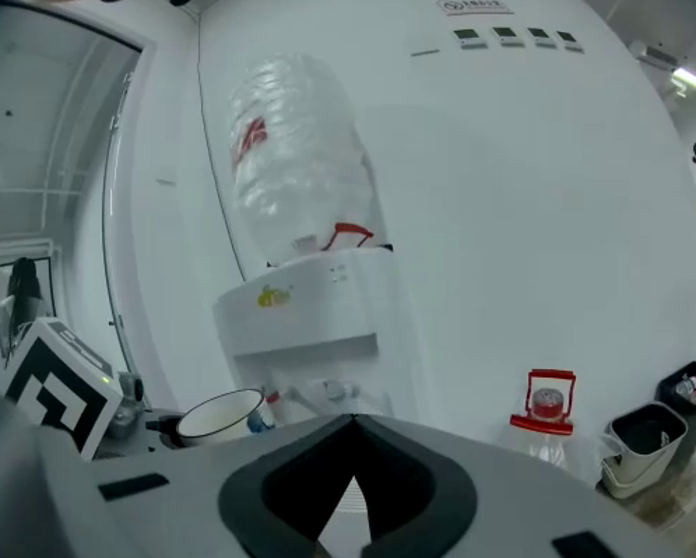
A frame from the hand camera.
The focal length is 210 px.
As seen in the photo, which lies farther from the camera: the spot at pixel 192,199 or the spot at pixel 359,299?

spot at pixel 192,199

As seen in the photo, which lies farther from the camera: the spot at pixel 183,340 or the spot at pixel 305,218?

spot at pixel 183,340

As seen in the photo, which lies farther from the camera: the spot at pixel 306,126 or the spot at pixel 217,263?

spot at pixel 217,263

From where this photo was taken, how far away is the spot at pixel 333,322 in cm? Number only.

24.1

Give me the direct distance from the spot at pixel 306,126 to the spot at pixel 183,340. Answer in cm. Number only.

75.7

How distant is the spot at pixel 333,322 from the spot at pixel 192,199 in cm? Number only.

81.5

